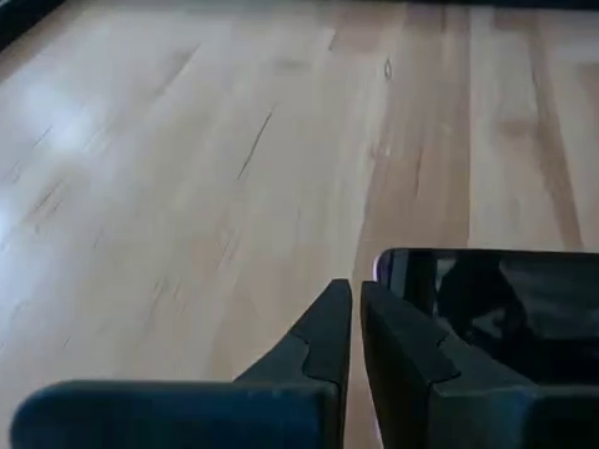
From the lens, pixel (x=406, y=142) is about 18 centimeters away.
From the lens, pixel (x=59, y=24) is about 30 centimeters away.
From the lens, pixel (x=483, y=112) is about 19 centimeters away.
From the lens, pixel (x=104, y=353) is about 14 centimeters away.
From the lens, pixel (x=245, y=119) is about 20 centimeters away.
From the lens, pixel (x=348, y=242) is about 15 centimeters away.
